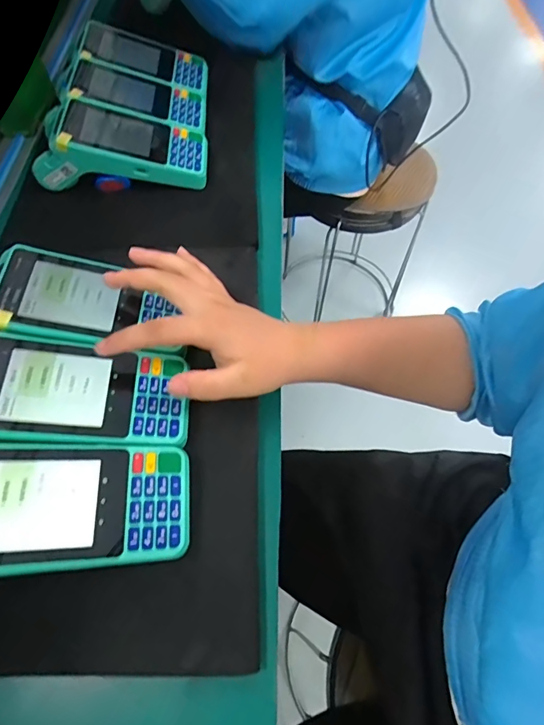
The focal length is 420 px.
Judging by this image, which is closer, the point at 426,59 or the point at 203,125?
the point at 203,125

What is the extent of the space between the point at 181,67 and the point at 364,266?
107.3cm

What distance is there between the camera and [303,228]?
1362mm

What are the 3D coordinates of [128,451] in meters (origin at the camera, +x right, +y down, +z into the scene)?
(-0.098, 0.061, 0.290)

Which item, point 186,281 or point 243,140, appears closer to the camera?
point 186,281

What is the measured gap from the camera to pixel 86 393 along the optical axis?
301 millimetres

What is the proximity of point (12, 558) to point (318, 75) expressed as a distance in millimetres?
737

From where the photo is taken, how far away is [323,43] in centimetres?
62.8

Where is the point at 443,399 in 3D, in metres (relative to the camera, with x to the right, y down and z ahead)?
(0.153, 0.033, 0.379)

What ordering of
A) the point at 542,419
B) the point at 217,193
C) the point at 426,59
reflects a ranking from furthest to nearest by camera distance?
the point at 426,59, the point at 217,193, the point at 542,419

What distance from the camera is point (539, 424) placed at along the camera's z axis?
0.196 metres

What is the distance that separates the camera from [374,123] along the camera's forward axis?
2.497 feet

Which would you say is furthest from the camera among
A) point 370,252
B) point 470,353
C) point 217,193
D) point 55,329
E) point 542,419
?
point 370,252

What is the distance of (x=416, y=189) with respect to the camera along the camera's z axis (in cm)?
102.6

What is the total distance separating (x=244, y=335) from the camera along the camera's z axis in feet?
1.002

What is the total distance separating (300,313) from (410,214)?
1.686 ft

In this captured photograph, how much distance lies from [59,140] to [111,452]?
311 mm

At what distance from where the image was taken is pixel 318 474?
50.0cm

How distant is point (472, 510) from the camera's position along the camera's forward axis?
1.449 feet

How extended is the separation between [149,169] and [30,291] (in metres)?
0.193

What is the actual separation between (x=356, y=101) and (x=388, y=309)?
73.4 cm

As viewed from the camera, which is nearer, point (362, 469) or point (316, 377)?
point (316, 377)

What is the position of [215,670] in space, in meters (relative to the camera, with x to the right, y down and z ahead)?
(-0.034, 0.186, 0.256)
